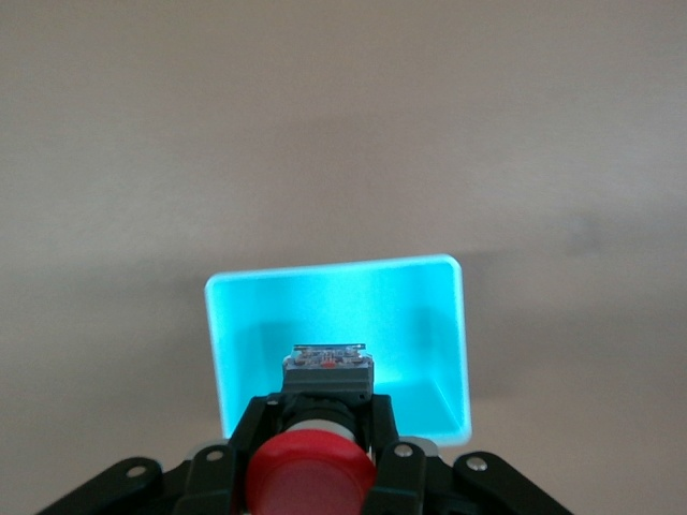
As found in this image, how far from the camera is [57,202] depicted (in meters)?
0.306

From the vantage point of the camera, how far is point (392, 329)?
0.305 meters

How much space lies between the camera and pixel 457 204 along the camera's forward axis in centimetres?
29.5

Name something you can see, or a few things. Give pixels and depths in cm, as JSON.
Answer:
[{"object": "red mushroom-head push button", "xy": [311, 477], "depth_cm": 11.2}]

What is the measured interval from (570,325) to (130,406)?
1.102 feet

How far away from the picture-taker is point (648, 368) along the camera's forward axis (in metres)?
0.300

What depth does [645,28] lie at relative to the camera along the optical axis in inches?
10.97

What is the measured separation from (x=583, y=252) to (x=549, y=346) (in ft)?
0.235

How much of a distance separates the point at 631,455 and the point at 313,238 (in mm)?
285

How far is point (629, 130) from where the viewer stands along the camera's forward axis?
285 mm

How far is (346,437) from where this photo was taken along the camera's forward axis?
0.414ft

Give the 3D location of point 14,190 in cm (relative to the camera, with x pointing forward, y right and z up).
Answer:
(30.6, -24.7, 5.3)

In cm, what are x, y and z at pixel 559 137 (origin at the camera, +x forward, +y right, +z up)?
(28.8, 14.8, 8.7)

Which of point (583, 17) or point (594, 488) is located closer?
point (583, 17)

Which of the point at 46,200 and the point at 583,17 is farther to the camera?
the point at 46,200

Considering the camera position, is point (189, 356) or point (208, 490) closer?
point (208, 490)

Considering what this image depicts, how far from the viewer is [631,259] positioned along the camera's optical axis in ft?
0.963

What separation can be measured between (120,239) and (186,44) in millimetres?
148
